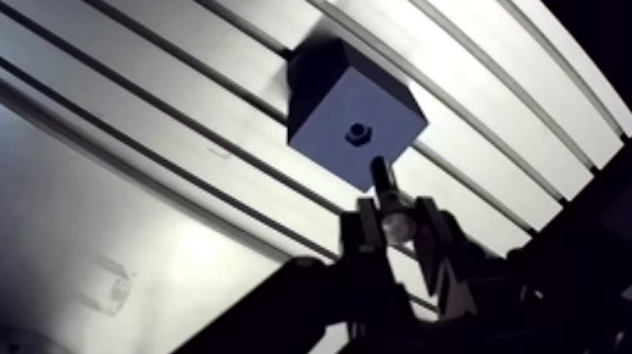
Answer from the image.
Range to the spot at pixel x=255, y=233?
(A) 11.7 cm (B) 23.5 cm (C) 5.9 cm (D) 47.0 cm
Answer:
(D)
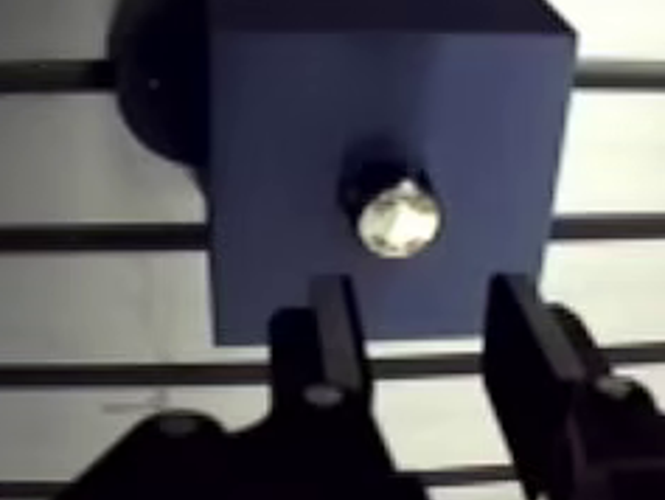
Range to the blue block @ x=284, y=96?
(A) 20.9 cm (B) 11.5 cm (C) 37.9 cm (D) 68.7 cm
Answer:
(A)
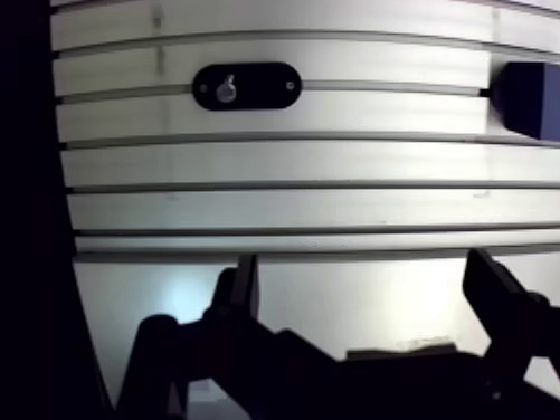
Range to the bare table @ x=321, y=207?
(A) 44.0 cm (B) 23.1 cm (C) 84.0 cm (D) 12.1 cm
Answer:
(A)
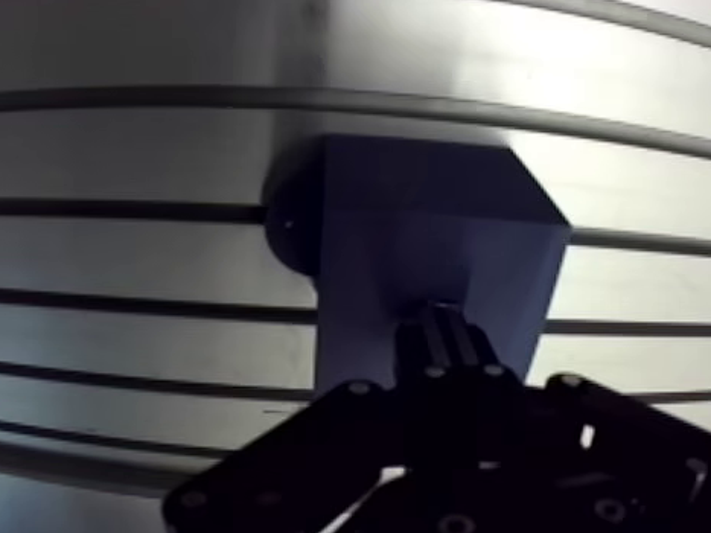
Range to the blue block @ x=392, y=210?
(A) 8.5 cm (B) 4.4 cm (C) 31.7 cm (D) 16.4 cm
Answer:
(D)
